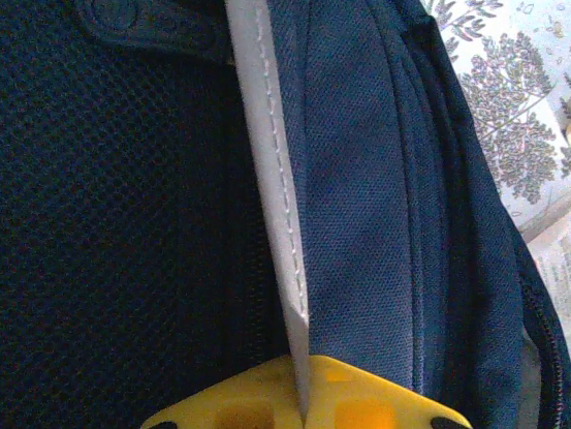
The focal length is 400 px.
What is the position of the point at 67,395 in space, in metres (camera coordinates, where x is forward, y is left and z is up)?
(0.080, 0.044, -0.036)

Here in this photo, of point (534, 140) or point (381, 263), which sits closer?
point (381, 263)

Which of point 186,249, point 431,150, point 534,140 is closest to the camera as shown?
point 186,249

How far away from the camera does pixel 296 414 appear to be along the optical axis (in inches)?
2.55

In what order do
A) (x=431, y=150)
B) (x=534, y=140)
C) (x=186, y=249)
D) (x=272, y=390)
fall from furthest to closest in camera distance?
(x=534, y=140) > (x=431, y=150) > (x=186, y=249) > (x=272, y=390)

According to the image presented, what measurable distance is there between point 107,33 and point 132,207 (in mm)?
36

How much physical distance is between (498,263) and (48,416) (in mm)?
126

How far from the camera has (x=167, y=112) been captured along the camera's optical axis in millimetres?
94

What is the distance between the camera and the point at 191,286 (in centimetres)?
9.2

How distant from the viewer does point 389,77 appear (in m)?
0.11

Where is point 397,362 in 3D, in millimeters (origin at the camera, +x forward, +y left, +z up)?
(98, -28, -37)

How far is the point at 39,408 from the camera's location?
0.08m

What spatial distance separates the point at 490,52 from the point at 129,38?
0.23m

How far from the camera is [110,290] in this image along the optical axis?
0.09 m

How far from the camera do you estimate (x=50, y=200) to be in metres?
0.08

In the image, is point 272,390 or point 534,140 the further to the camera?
point 534,140

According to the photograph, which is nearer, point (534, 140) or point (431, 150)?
point (431, 150)

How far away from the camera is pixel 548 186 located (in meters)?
0.26

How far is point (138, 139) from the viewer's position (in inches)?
3.56

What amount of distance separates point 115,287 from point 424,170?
9.1cm

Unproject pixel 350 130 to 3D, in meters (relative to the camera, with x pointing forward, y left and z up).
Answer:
(0.101, -0.016, 0.021)

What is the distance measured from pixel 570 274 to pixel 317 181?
0.830ft

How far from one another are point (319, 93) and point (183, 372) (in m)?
0.07
